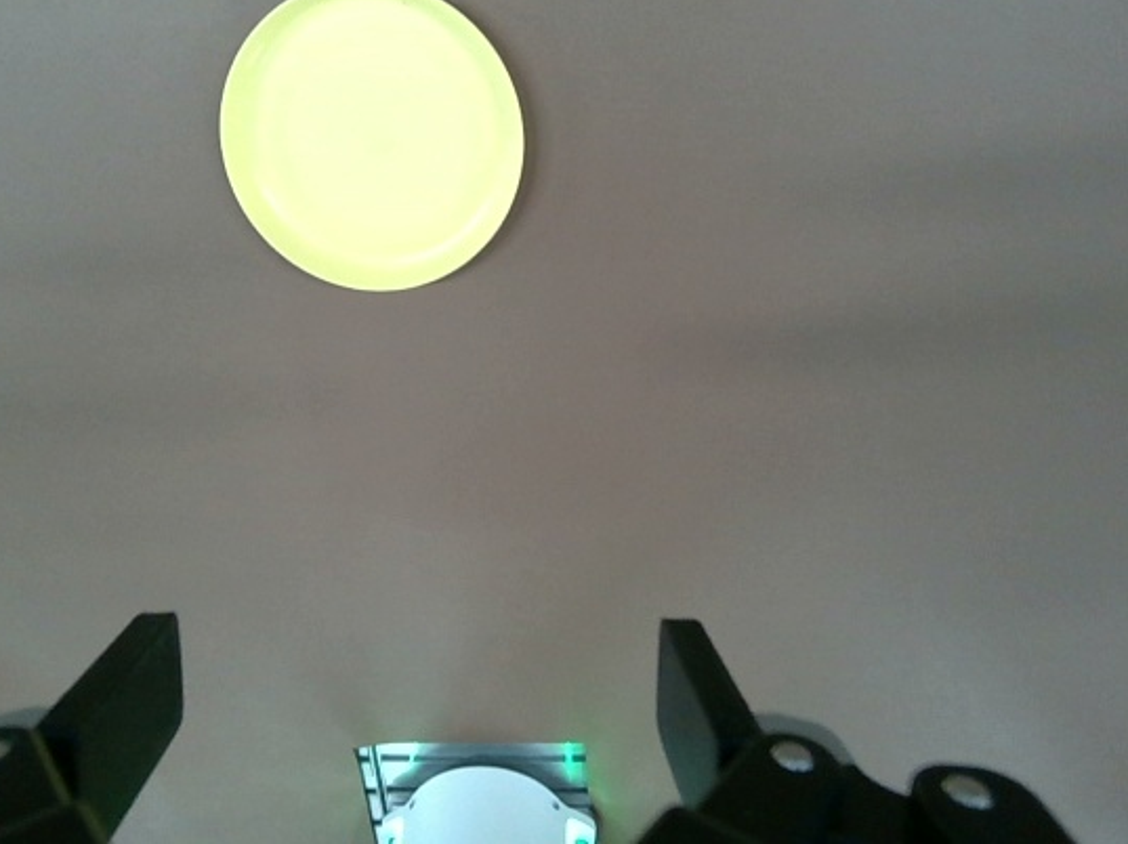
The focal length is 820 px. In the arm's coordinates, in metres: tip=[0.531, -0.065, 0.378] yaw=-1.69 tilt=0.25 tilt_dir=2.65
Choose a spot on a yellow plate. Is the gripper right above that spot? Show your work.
Yellow plate: pixel (372, 124)
Where the gripper would land: (513, 234)
Gap right in the picture ≈ -0.087 m
Gap up in the picture ≈ 0.068 m
Picture right, in the arm's axes = (cos(yaw), sin(yaw)) = (cos(-1.69), sin(-1.69)) = (-0.119, -0.993)
Picture up, in the arm's axes = (-sin(yaw), cos(yaw)) = (0.993, -0.119)
Move = gap right × picture right + gap up × picture up = -0.087 × (-0.119, -0.993) + 0.068 × (0.993, -0.119) = (0.078, 0.078) m
Target = tip + move = (0.531, -0.065) + (0.078, 0.078) = (0.609, 0.013) m
Distance to move = √(0.078² + 0.078²) = 0.110 m
Lined up (within 0.02 m)? 0.110 ≥ 0.02, so no
